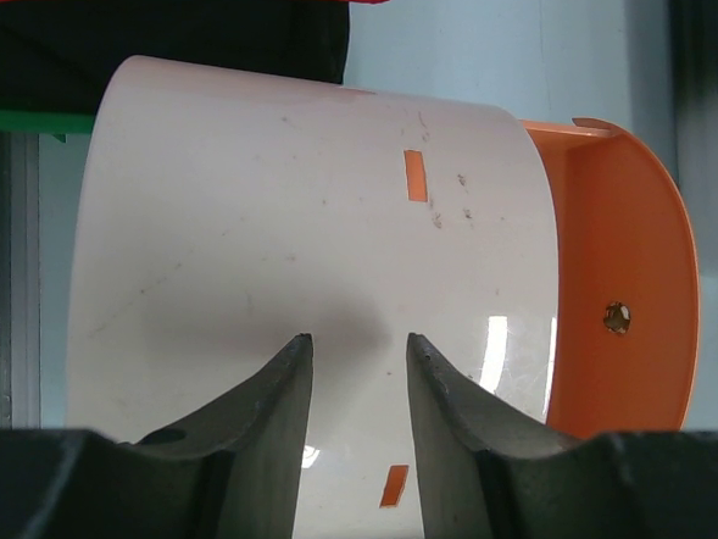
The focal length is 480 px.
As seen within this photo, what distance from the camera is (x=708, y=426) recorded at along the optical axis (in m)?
0.54

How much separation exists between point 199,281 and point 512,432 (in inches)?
4.03

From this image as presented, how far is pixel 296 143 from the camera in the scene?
0.537 feet

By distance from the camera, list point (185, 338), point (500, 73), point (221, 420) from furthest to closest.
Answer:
point (500, 73), point (185, 338), point (221, 420)

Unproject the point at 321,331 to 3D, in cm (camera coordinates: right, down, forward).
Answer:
(-1.2, 2.0, 15.1)

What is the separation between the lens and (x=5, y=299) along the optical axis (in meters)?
0.35

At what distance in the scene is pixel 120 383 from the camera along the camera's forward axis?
0.14 metres

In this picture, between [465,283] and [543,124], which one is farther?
[543,124]

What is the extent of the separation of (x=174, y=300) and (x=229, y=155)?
50 millimetres

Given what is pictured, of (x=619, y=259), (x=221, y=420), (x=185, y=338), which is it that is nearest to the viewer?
(x=221, y=420)

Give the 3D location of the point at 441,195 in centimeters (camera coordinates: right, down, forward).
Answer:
(3.0, -2.6, 17.0)

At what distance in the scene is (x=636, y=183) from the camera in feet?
0.75

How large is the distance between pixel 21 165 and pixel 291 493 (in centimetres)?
36.0

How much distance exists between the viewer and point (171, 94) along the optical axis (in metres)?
0.16

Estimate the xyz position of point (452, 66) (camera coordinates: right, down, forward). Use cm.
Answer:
(8.5, -18.4, 43.3)

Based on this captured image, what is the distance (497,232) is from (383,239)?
0.04m

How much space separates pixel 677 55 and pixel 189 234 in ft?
1.84

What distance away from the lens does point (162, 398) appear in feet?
0.46

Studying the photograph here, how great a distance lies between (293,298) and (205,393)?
0.128 ft

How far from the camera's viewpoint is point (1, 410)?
0.35 meters

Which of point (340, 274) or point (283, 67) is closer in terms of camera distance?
point (340, 274)

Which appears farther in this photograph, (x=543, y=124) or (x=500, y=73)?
(x=500, y=73)

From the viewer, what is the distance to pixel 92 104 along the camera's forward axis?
288mm
